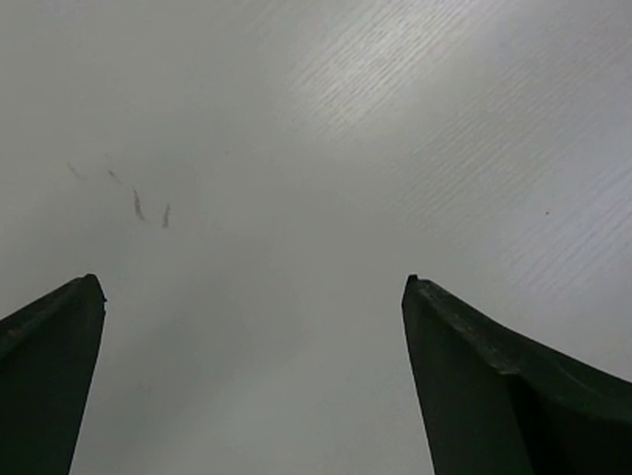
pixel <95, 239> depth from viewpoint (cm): 33.8
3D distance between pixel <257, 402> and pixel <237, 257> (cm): 8.8
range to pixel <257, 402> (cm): 36.3
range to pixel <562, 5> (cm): 33.9
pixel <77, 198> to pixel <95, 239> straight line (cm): 2.5
